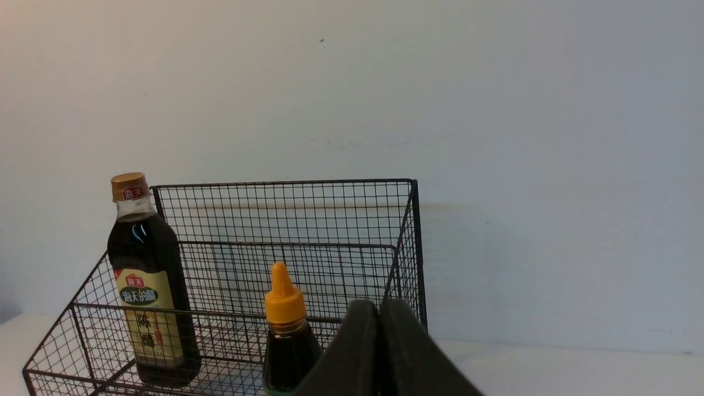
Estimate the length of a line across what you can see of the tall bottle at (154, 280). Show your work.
Physical size ≈ 6.8 cm
Edge pixels: (117, 288), (183, 274)
Apparent size = √((183 - 117)² + (288 - 274)²) = 67 px
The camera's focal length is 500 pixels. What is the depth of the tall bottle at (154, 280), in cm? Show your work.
Distance = focal length × physical size / apparent size = 500 × 6.8 / 67 = 50.7 cm
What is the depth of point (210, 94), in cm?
64.3
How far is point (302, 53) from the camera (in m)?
0.586
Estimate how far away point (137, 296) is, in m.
0.521
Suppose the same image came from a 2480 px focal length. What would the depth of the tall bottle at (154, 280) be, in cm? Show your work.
Distance = focal length × physical size / apparent size = 2480 × 6.8 / 67 = 251.7 cm
